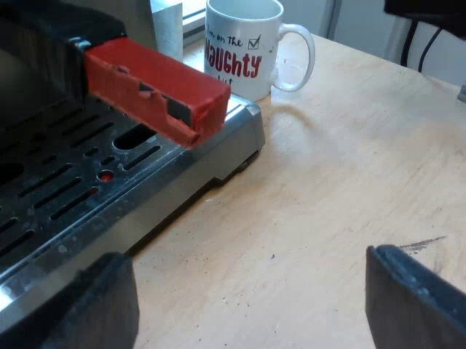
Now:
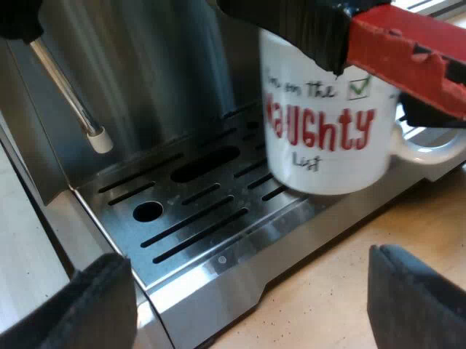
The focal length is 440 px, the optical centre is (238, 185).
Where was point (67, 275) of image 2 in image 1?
out of view
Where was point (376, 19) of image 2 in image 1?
[107, 55]
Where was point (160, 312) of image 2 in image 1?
out of view
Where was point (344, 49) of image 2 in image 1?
[83, 80]
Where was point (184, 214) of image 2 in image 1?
out of view
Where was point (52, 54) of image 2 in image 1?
out of view
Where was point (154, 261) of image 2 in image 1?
out of view
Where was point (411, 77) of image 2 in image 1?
[142, 111]
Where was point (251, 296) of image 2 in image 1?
hidden
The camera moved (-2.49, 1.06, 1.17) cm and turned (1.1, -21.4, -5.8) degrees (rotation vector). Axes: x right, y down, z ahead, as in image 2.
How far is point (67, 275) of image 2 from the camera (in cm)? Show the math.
In image 1: out of view, so can't triangulate
Depth ~ 26.0 cm
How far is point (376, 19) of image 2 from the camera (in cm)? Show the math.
In image 1: (107, 55)
Lens distortion: small
With the camera's turn undone = (107, 55) rotated by (-1.1, 21.4, 5.8) degrees = (288, 64)
Parallax in x = 288 - 376 = -88 px
Pixels from centre = 288 - 238 = 50 px
Depth = (focal length * move right - pixels from centre * move ahead) / parallax = (440 * (-2.49) - 50 * 1.17) / (-88) = (-1095.6 - 58.5) / (-88) = -1154.1 / (-88) = 13.1 cm
